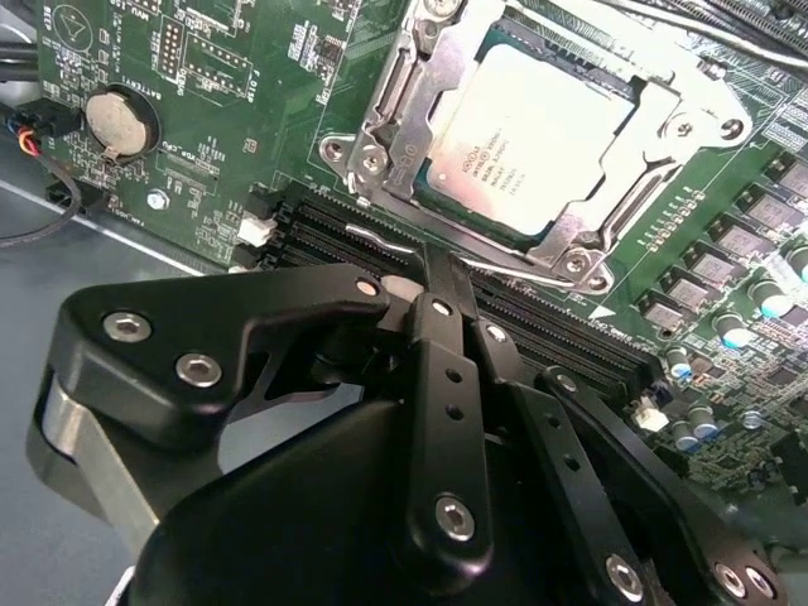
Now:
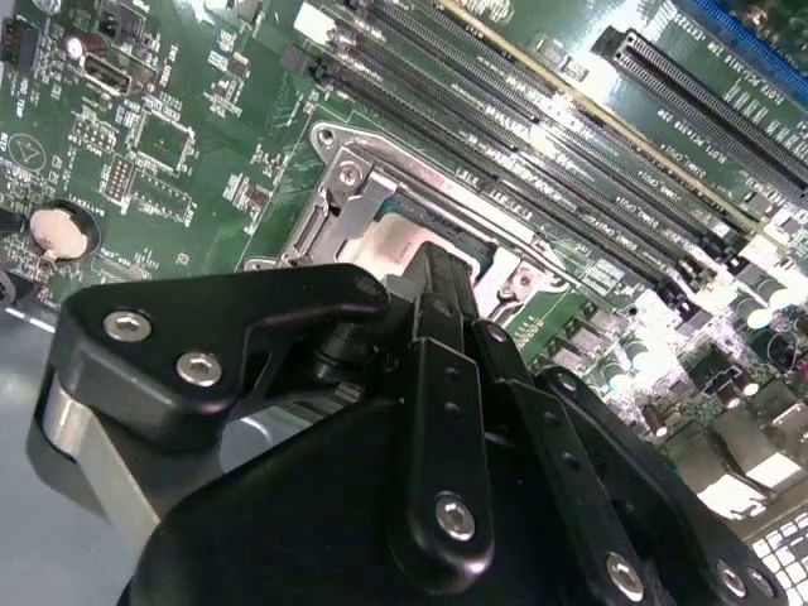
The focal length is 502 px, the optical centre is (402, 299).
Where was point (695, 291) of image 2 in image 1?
out of view
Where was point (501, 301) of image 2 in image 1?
[648, 165]
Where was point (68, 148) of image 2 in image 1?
[113, 15]
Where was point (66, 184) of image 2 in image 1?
[117, 64]
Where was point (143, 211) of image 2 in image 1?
[201, 88]
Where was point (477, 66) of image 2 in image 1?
out of view
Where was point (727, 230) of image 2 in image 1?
out of view
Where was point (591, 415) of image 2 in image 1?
on the gripper
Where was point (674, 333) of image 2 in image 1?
out of view
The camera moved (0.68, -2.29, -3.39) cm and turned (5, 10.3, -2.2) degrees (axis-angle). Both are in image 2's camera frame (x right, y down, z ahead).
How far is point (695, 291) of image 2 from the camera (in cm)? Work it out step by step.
Match in image 1: out of view, so can't triangulate
Estimated depth ≈ 16.6 cm
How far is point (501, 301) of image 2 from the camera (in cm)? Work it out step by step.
Match in image 1: (648, 165)
Lens distortion: small
Without the rotation = (648, 165) rotated by (-5, -10.3, 2.2) degrees = (545, 225)
Parallax in y = 225 − 301 = -76 px
Pixels from centre = 225 − 299 = -74 px
Depth = (focal length × move down − pixels from centre × move ahead) ÷ parallax = (502 × (-2.29) − (-74) × (-3.39)) ÷ (-76) = (-1149.58 − 250.86) ÷ (-76) = -1400.44 ÷ (-76) = 18.4 cm
